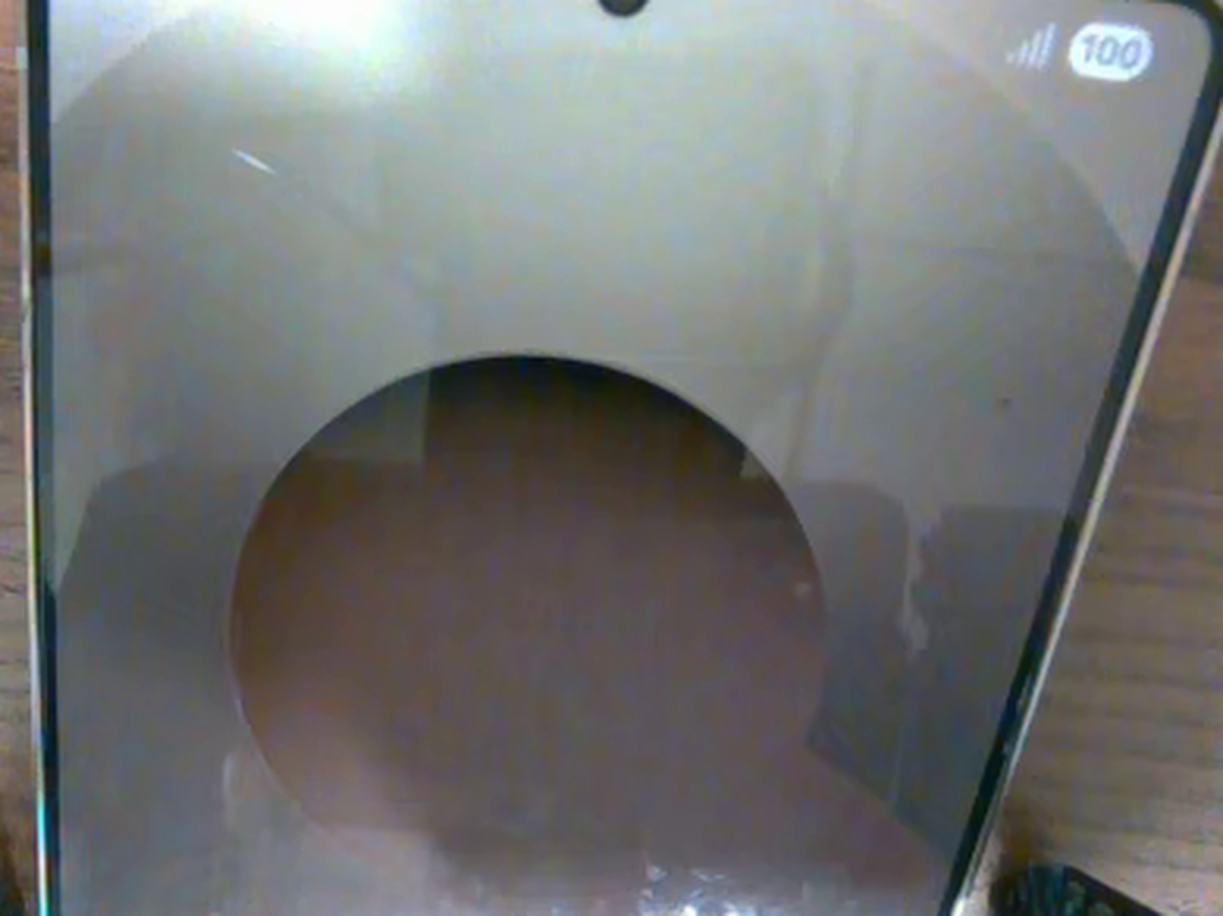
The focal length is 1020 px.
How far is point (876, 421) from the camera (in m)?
0.074
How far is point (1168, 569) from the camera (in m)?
0.084
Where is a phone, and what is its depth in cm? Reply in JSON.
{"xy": [597, 315], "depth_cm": 7.1}
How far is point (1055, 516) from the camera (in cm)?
7.8
